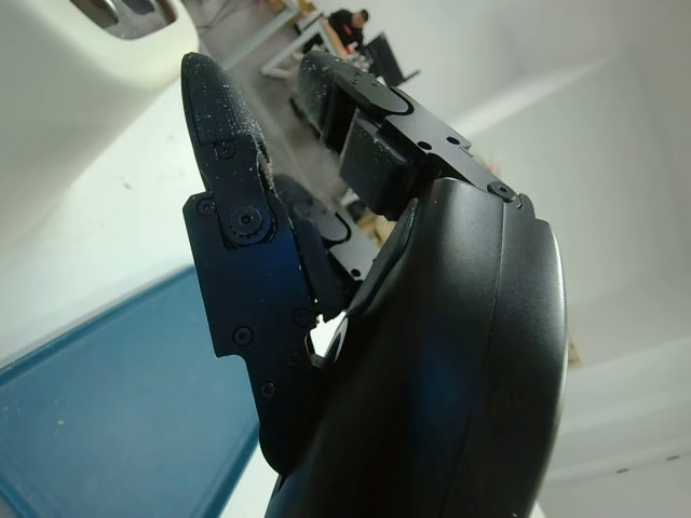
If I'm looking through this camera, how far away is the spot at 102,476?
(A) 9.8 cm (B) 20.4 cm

(B) 20.4 cm

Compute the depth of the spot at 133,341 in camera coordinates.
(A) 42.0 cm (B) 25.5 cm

(B) 25.5 cm

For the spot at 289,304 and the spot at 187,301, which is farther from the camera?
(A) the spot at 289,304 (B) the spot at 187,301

(B) the spot at 187,301

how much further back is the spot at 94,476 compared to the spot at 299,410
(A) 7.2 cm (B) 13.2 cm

(B) 13.2 cm

